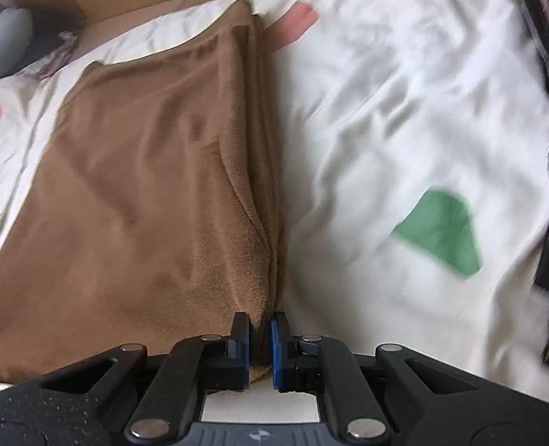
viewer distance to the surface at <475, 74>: 20.6 cm.
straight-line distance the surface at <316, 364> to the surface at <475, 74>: 21.9 cm.
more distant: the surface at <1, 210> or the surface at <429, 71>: The surface at <1, 210>.
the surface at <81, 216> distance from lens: 26.3 cm.
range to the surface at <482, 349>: 14.4 cm.
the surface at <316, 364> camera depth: 9.0 cm.
